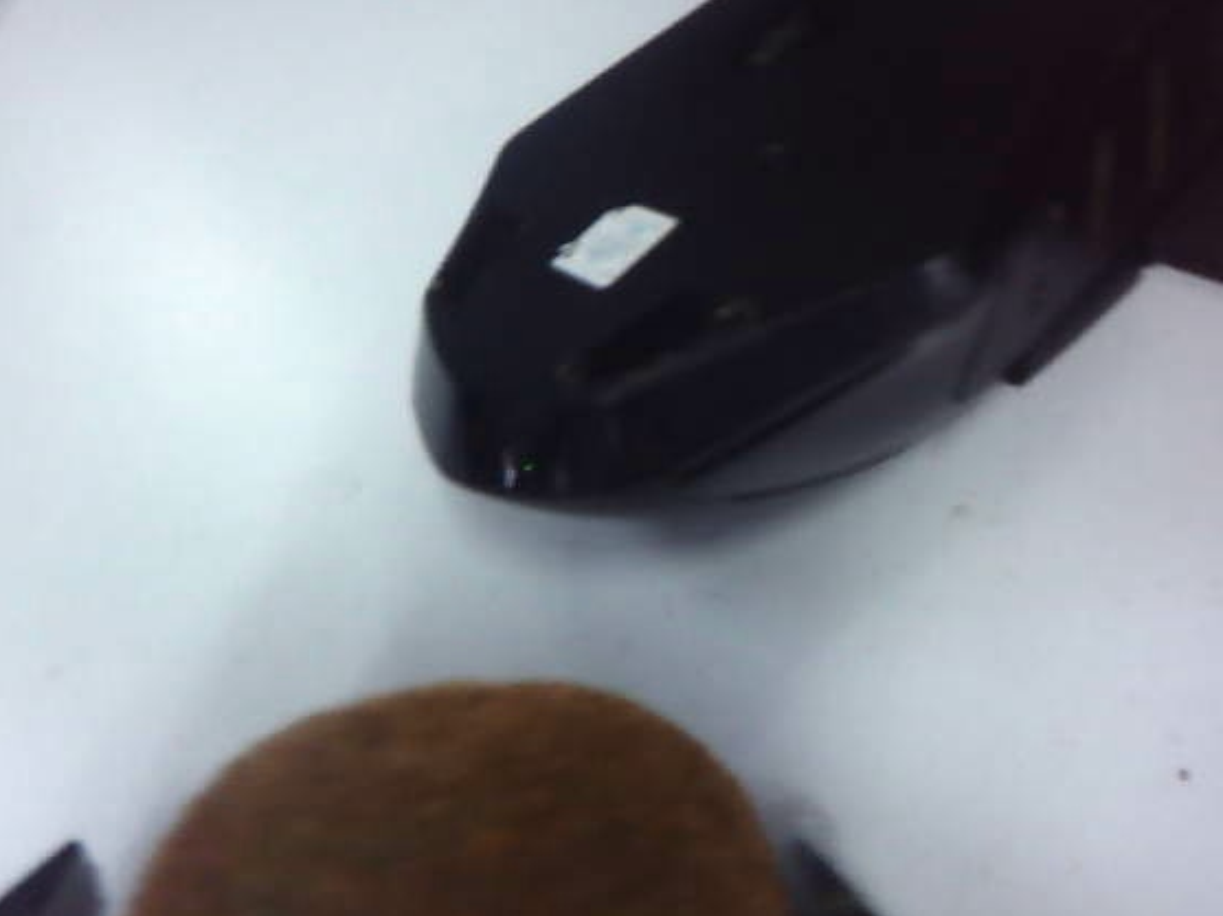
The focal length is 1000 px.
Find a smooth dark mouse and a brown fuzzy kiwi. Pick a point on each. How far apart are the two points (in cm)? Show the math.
Smooth dark mouse: pixel (850, 200), depth ≈ 8.9 cm
Brown fuzzy kiwi: pixel (532, 838), depth ≈ 9.3 cm
Offset across the image ≈ 6.4 cm
Depth offset = 9.3 − 8.9 = 0.4 cm
Total distance = √(offset across the image² + depth offset²) = √(6.4² + 0.4²) = 6.4 cm
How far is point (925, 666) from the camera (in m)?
0.114
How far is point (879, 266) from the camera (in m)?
0.084
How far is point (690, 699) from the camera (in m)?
0.117
